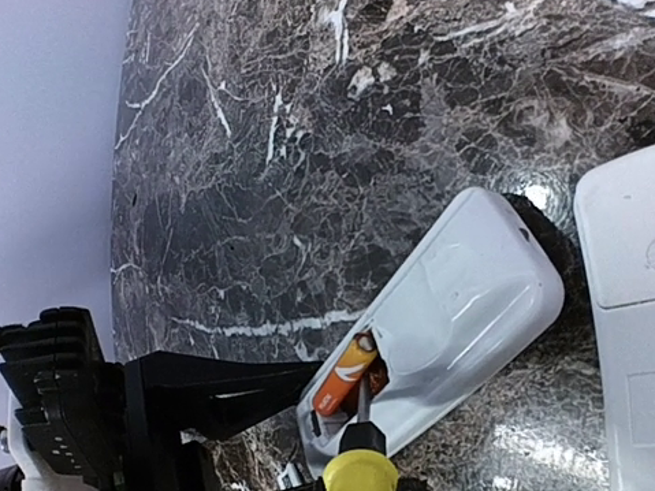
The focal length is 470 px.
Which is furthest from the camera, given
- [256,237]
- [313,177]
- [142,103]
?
[142,103]

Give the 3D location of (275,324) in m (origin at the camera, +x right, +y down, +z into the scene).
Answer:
(-0.028, 0.042, 0.246)

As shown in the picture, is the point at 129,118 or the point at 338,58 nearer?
the point at 338,58

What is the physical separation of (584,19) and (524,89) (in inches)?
1.18

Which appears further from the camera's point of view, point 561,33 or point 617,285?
point 561,33

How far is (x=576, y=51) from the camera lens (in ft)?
0.38

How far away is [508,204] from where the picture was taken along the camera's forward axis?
4.97 inches

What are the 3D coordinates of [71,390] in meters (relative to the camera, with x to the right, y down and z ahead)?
(-0.062, 0.034, 0.098)

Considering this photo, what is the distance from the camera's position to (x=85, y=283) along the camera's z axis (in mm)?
602

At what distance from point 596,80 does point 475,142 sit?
1.83 inches

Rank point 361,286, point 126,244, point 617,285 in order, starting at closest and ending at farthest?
point 617,285 → point 361,286 → point 126,244

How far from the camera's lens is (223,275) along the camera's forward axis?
297 millimetres

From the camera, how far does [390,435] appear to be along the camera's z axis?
0.474ft

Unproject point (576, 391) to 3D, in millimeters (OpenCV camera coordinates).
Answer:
(72, 42, 117)

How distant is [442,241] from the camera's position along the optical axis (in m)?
0.13

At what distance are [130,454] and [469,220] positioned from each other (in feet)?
0.49

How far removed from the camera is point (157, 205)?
0.41 m

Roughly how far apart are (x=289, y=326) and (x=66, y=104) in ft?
1.77

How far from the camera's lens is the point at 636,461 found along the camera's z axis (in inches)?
3.41

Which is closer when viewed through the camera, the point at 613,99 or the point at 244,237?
the point at 613,99

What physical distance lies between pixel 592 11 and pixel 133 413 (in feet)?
0.71

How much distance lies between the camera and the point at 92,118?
59.2 cm

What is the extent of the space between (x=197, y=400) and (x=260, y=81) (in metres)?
0.18
